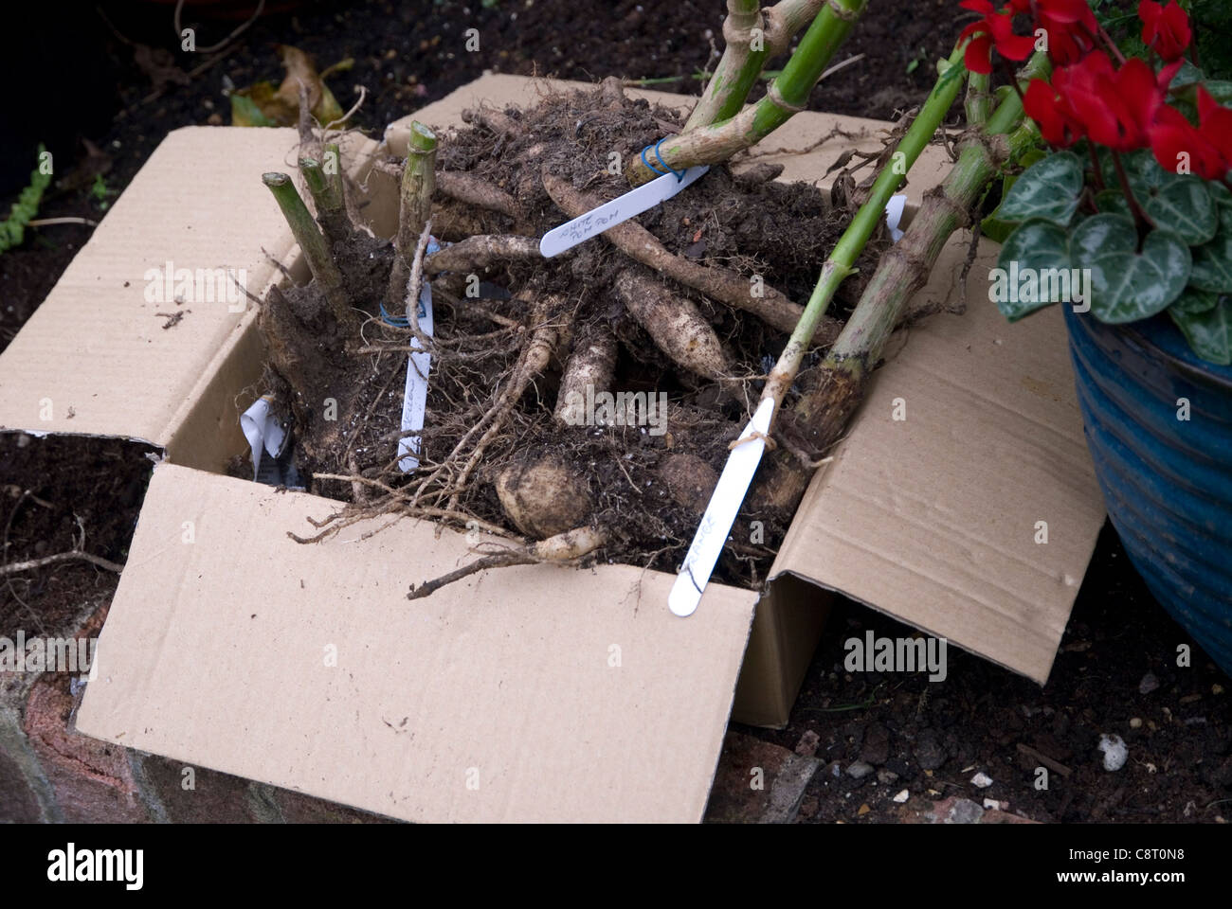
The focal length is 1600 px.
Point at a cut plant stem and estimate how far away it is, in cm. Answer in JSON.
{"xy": [907, 273], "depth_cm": 98.5}
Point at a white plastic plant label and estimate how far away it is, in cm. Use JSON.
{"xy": [719, 514], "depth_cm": 95.0}
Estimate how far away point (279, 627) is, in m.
0.97
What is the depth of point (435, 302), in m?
1.11
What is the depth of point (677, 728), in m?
0.90
